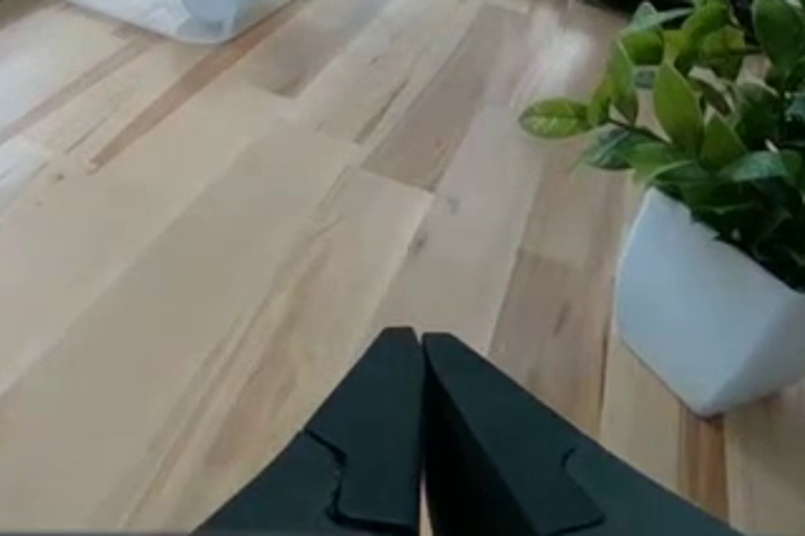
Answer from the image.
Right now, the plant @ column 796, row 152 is 17.1 centimetres from the gripper tips.
